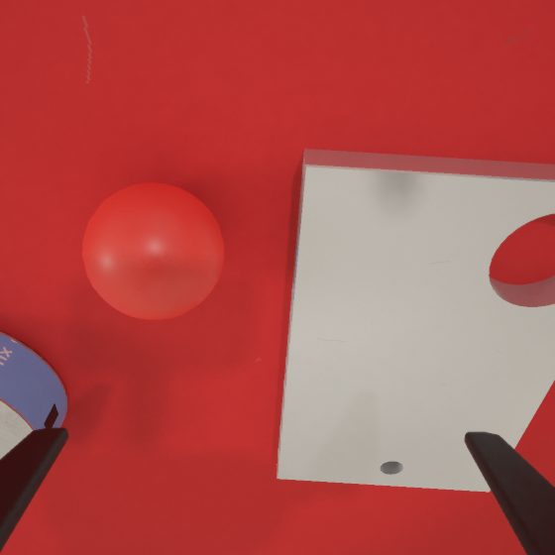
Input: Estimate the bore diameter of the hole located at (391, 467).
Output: 0.01m
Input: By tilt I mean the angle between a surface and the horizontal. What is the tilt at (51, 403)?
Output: 90 deg
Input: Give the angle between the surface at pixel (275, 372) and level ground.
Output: 0 deg
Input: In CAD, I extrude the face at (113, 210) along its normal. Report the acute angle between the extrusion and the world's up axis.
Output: 69 deg
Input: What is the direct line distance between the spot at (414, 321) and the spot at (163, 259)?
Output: 0.09m
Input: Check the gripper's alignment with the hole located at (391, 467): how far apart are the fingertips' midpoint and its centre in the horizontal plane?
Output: 0.12m
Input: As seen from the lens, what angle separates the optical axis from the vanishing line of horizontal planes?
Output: 54 deg
